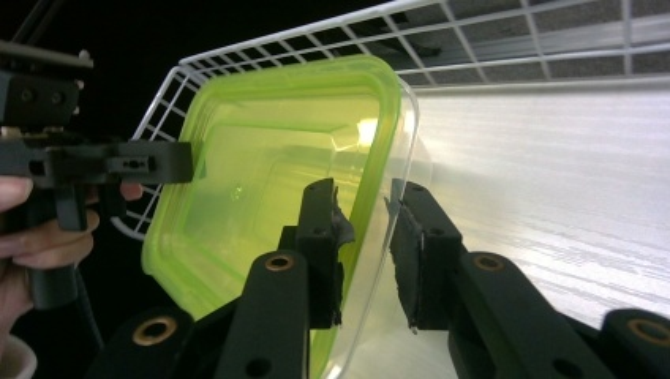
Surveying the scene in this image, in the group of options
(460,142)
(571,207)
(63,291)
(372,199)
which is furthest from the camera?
(63,291)

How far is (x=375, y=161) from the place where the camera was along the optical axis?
95 millimetres

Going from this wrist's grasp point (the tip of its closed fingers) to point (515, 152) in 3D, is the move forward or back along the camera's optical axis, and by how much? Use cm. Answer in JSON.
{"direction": "forward", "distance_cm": 2.4}

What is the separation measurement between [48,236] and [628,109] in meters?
0.295

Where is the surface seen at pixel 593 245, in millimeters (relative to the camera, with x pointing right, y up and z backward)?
(84, -18, -110)

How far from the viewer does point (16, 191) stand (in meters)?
0.175

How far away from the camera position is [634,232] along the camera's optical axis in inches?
4.16

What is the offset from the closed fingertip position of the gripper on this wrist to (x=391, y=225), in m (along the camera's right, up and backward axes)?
(0.007, -0.001, 0.016)

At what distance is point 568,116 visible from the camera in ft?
0.422

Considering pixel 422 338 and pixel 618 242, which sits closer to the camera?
pixel 618 242

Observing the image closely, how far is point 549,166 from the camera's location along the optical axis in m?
0.127

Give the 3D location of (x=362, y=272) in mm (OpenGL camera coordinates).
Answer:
(8, -23, -95)

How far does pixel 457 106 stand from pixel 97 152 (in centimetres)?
18.9

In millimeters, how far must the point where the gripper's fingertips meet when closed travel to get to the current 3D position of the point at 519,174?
67

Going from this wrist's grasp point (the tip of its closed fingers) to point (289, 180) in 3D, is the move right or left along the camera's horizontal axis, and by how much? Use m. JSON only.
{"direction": "left", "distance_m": 0.030}

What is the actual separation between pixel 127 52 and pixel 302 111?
41.70 inches

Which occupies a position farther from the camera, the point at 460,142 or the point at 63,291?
the point at 63,291

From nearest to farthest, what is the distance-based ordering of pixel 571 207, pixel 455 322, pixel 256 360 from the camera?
pixel 256 360 → pixel 455 322 → pixel 571 207

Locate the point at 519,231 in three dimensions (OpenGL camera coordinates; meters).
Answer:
(0.068, -0.015, -0.125)

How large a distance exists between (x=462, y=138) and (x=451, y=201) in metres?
0.030

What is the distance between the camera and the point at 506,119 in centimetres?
14.3

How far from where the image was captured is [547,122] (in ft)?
0.435

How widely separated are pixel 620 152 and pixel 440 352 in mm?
93

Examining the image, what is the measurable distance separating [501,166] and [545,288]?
0.158 feet

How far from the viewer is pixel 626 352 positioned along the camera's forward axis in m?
0.050

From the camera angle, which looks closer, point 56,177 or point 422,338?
point 422,338

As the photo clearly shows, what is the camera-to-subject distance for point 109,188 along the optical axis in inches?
8.56
